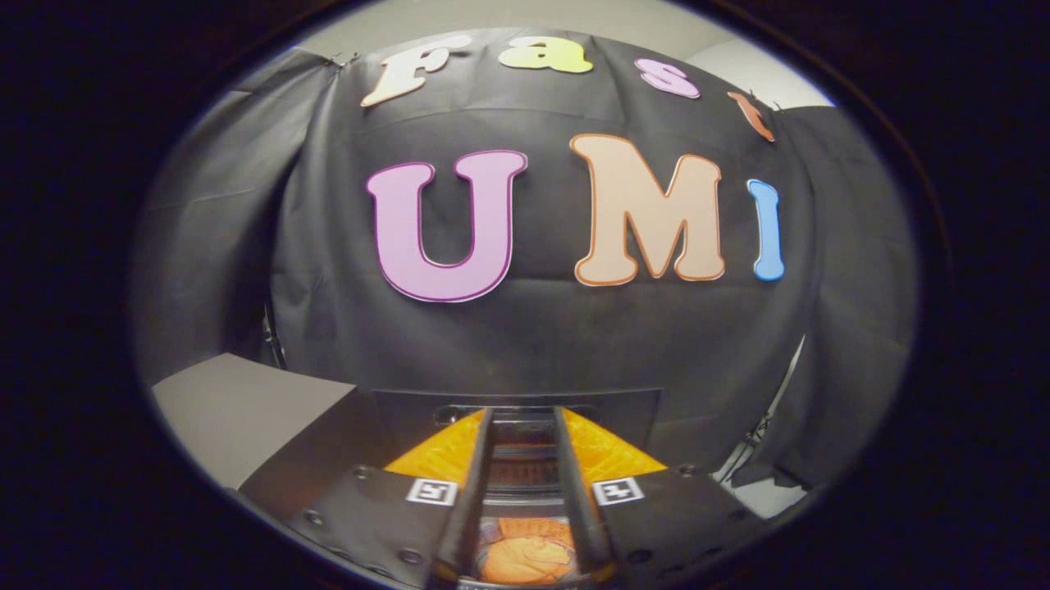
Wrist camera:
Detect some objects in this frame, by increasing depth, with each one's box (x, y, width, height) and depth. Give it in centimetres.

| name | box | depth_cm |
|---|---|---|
| beige letter M | [570, 134, 154, 152] | 37.8 |
| purple letter U | [367, 150, 160, 152] | 39.7 |

